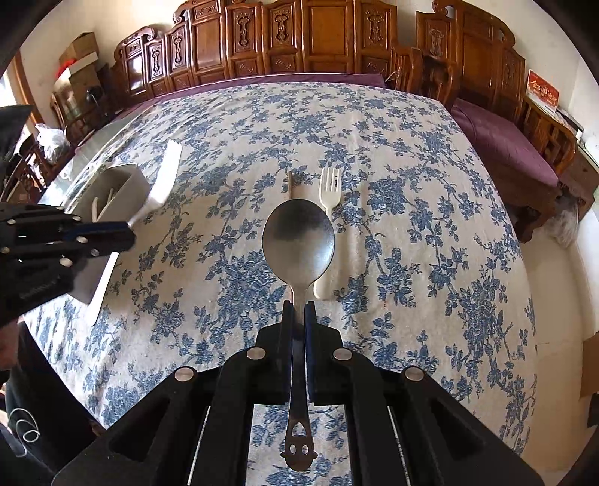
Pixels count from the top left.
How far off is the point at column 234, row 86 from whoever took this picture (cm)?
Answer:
89.0 cm from the camera.
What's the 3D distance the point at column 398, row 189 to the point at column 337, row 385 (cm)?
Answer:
I'd say 25.2 cm.
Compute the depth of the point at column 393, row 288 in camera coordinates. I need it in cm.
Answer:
I'd say 19.3 cm.
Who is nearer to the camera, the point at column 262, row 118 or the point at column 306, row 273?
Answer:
The point at column 306, row 273 is closer to the camera.
